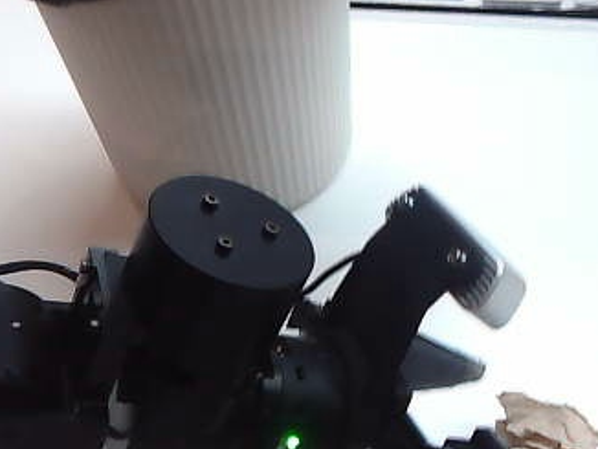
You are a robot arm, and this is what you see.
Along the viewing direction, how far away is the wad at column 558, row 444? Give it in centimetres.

approx. 43.1 centimetres

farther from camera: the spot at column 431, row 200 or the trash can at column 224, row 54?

the trash can at column 224, row 54

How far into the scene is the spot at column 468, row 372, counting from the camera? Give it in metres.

approx. 0.434 metres

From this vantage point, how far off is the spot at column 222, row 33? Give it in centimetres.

approx. 47.7 centimetres

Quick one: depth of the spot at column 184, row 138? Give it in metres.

approx. 0.537 metres

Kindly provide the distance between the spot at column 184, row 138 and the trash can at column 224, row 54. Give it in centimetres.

approx. 7.4 centimetres

